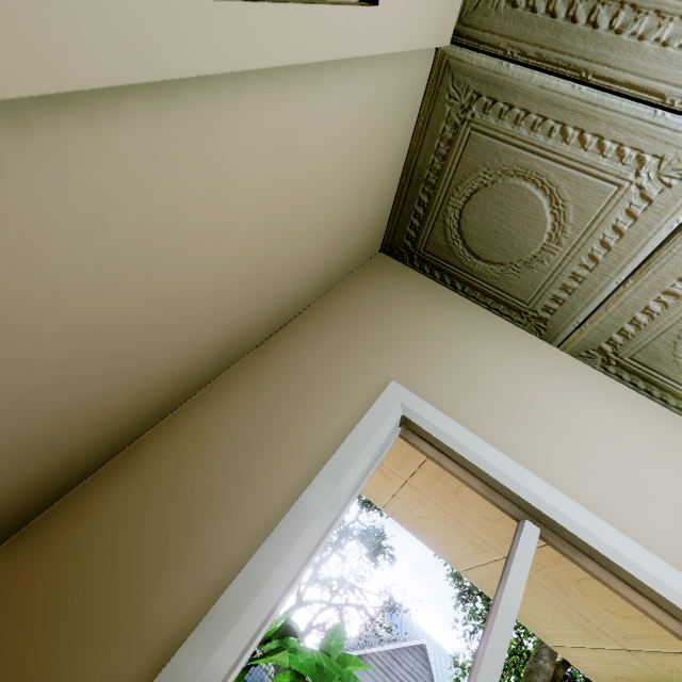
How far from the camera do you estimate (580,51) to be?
1.03m

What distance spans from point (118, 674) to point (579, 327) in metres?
1.86

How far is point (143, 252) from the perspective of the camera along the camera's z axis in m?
0.72

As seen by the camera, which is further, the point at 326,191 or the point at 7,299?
the point at 326,191

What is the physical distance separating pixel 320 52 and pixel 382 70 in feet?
1.24

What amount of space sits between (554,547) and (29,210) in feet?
5.17

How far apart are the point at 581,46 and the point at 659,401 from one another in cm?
138

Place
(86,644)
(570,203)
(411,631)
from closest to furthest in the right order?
(86,644), (570,203), (411,631)

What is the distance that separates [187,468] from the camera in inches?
39.9

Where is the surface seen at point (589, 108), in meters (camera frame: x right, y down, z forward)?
(0.79, -0.74, 1.08)

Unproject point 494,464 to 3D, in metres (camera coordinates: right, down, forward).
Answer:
(0.52, 0.42, 1.16)

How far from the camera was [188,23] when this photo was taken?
1.73 feet

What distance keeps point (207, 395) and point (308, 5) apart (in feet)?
3.49

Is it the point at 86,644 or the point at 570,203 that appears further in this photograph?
the point at 570,203

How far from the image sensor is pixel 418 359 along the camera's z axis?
4.67ft

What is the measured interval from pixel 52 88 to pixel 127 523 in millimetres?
953

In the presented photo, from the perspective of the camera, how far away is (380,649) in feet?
58.9

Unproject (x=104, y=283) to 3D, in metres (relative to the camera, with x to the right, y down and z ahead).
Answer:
(-0.48, -0.12, 0.69)

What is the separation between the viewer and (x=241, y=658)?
80cm

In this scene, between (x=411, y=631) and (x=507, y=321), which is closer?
(x=507, y=321)

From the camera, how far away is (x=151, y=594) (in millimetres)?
821

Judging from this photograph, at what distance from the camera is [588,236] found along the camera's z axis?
128 cm

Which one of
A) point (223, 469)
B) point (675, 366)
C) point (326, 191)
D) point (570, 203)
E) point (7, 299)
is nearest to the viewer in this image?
point (7, 299)
